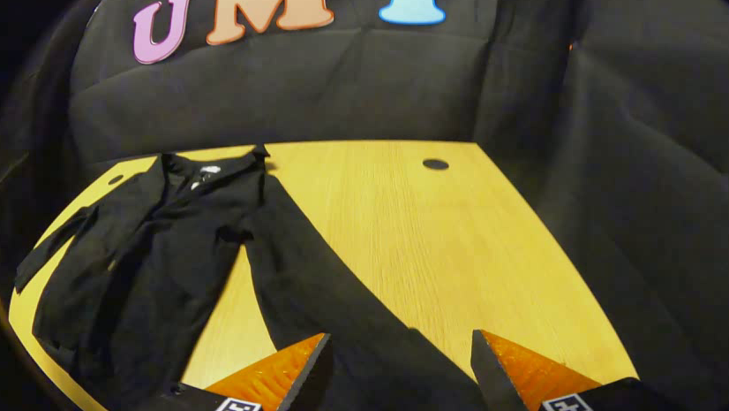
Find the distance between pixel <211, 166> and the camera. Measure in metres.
Roughly 0.569 metres.
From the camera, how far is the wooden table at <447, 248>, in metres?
Roughly 0.346 metres.
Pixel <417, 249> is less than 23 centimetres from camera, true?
No.
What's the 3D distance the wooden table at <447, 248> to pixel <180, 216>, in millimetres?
Roughly 416 millimetres.
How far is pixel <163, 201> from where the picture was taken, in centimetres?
Roughly 44.9 centimetres.
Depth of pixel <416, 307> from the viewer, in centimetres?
Roughly 26.5 centimetres.
